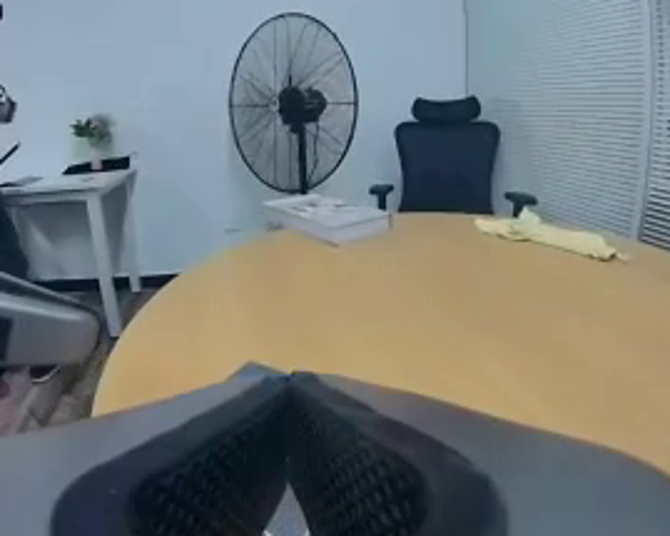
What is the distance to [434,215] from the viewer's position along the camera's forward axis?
3.022 feet

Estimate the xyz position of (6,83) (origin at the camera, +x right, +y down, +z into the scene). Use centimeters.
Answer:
(-182.2, -93.8, 145.2)

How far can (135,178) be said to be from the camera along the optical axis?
1.871 m

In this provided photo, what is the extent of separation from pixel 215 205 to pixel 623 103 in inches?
77.73

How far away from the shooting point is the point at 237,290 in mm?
555

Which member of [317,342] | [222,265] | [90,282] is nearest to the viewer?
[317,342]

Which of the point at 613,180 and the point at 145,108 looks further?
the point at 145,108

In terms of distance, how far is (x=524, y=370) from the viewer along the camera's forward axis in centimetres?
38.6

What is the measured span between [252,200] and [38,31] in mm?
1575

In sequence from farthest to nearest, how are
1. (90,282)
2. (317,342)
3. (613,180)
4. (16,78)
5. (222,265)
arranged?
(90,282) → (16,78) → (613,180) → (222,265) → (317,342)

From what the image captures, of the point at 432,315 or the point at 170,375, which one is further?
the point at 432,315

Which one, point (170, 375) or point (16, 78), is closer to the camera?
point (170, 375)

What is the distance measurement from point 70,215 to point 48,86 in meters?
0.757

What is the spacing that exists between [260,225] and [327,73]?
39.44 inches

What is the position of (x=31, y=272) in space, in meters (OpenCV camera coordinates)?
(-1.849, 0.113, 1.918)

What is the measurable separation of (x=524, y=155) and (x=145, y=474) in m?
1.876

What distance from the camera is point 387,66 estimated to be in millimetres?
1938

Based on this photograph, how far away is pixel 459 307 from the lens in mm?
515

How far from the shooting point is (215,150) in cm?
192.8

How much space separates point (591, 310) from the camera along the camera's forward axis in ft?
1.601

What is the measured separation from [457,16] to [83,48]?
213.6 centimetres

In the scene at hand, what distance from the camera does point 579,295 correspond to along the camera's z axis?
1.734 ft

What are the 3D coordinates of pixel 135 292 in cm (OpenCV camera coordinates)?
(-115.5, 18.1, 205.1)
